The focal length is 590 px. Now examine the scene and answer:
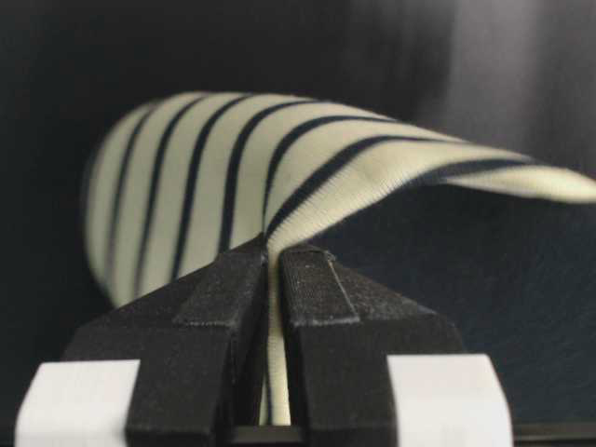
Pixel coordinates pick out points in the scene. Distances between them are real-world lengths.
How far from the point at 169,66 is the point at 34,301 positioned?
11.8 centimetres

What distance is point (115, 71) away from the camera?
0.258 meters

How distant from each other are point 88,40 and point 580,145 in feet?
0.705

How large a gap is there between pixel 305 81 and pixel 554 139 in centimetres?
10.7

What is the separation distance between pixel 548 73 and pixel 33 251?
23.3cm

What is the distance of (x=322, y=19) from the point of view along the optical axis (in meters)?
0.252

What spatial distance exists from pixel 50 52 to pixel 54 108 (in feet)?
0.082

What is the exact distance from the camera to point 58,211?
0.845ft

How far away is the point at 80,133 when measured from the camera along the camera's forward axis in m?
0.258

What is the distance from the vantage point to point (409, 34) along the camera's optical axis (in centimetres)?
25.0

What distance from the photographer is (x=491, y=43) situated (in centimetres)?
24.8

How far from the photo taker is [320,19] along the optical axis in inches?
9.92

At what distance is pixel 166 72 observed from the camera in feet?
0.840

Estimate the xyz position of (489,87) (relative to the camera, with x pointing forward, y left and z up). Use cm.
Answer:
(24.8, -8.5, 5.6)

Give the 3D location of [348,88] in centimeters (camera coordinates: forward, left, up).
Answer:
(25.2, -2.6, 5.6)

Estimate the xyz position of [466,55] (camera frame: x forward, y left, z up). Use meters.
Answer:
(0.249, -0.075, 0.069)

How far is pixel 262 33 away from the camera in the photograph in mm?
254

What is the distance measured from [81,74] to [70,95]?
1.0 cm
